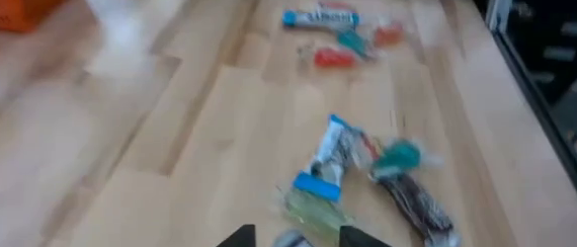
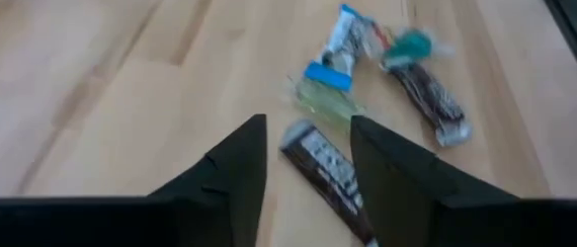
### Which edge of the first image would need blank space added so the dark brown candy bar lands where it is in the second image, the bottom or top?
bottom

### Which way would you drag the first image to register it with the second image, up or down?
up

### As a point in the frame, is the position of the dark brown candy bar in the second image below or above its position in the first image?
above

